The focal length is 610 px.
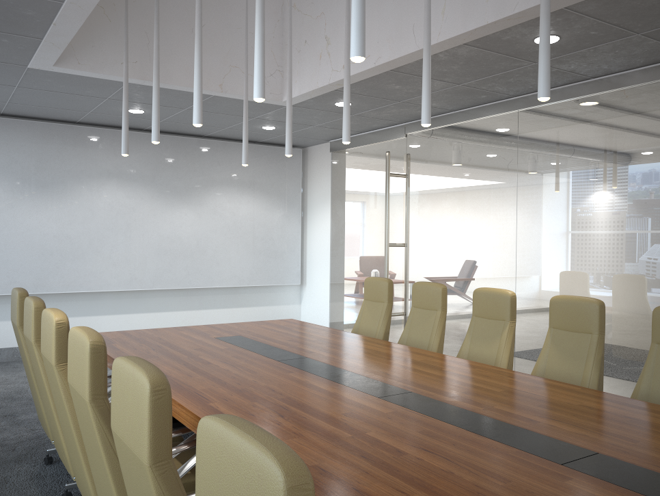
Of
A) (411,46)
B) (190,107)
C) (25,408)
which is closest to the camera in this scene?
(411,46)

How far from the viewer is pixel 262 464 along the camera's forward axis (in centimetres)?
115

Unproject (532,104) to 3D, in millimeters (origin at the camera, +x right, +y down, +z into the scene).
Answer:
(2316, -1640, 6921)

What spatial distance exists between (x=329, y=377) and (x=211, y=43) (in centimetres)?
452

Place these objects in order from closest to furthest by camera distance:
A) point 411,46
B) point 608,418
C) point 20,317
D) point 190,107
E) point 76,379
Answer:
point 76,379, point 608,418, point 20,317, point 411,46, point 190,107

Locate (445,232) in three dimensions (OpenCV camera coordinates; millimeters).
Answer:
(1552, -202, 8124)

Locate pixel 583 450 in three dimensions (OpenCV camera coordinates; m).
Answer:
(1.11, 0.89, 2.67)

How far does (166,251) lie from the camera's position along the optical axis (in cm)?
971

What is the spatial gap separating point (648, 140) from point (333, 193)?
18.0ft

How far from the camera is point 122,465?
6.87ft

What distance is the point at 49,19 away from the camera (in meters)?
4.74

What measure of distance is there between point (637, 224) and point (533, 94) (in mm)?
1934

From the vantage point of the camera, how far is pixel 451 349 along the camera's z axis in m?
8.04

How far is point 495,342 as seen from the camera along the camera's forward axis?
5.06 metres

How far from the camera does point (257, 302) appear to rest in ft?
35.6

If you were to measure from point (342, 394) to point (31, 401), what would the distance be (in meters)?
4.57

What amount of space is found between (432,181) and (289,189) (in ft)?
11.1

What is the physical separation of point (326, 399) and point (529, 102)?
490 centimetres

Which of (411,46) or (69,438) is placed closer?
(69,438)

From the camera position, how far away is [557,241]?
6683 millimetres

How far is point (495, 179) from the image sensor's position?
7.41 m

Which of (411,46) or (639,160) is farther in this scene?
(639,160)

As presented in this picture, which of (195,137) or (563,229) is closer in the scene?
(563,229)
